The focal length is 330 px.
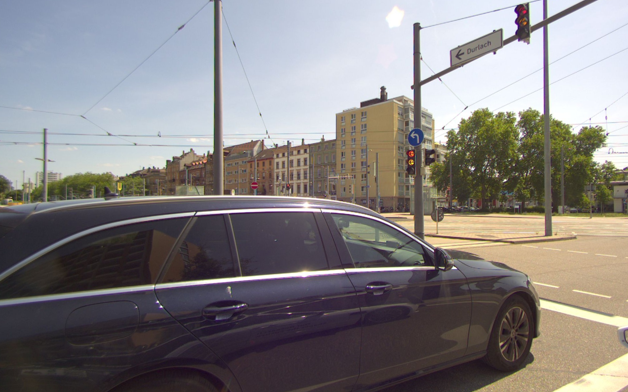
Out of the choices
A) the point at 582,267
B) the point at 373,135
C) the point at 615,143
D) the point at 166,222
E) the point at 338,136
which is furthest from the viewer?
the point at 338,136

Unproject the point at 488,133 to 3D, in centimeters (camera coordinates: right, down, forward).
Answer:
(3127, -1077, 5841)

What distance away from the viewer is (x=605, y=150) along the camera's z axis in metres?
24.9

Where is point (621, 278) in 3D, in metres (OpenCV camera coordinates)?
(6.13, 1.58, 6.42)

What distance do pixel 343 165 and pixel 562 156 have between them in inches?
1669

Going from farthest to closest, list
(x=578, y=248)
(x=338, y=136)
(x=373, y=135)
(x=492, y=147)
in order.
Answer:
(x=338, y=136), (x=373, y=135), (x=492, y=147), (x=578, y=248)

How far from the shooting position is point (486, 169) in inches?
2459

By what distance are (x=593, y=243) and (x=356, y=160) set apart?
63.2 metres

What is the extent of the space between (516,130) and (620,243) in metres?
66.9

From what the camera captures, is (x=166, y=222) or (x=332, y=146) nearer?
(x=166, y=222)

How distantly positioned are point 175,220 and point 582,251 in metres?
12.1

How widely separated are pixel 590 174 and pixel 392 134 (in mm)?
40098

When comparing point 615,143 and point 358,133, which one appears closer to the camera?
point 615,143

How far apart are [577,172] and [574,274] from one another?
244 feet

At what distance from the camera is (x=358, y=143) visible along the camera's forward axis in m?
73.9

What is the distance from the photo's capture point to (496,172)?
66.0 metres

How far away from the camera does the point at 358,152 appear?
7391 cm

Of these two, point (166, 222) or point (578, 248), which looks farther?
point (578, 248)

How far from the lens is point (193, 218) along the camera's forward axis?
72.6 inches

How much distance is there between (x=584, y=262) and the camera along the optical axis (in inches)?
315

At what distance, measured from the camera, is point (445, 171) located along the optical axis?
66956 millimetres

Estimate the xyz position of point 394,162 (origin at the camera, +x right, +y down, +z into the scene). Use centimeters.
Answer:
(1719, -673, 6902)

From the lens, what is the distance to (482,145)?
59757 millimetres
